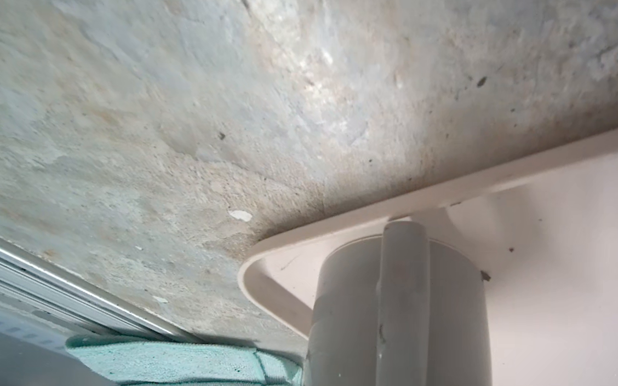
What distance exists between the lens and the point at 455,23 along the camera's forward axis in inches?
3.32

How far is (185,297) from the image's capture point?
226 millimetres

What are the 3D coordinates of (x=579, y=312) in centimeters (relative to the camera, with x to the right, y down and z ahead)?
(13.3, 5.5, 15.5)

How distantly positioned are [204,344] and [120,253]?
100mm

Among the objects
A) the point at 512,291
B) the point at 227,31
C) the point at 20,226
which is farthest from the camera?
the point at 20,226

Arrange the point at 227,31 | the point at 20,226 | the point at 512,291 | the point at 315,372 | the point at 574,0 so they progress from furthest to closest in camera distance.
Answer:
the point at 20,226 > the point at 512,291 > the point at 315,372 > the point at 227,31 > the point at 574,0

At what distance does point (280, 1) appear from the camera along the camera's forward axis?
0.092 m

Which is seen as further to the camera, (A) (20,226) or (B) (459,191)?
(A) (20,226)

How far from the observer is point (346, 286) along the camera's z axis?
0.132m

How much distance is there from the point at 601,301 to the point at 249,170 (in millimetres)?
164

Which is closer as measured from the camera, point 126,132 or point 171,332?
point 126,132

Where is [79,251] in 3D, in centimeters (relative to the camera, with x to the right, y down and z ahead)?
(-11.1, 2.9, 20.6)

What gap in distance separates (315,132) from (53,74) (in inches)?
2.94

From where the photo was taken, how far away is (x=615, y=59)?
0.079m

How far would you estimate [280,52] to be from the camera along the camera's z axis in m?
0.101

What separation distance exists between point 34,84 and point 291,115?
0.075 metres

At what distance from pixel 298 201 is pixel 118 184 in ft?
0.227

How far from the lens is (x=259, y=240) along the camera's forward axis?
6.55 inches

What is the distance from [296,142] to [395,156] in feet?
0.104

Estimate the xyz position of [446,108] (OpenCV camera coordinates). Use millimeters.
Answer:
(38, -22, 99)

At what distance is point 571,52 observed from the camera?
81mm

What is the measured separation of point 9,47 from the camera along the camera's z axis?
0.397 ft
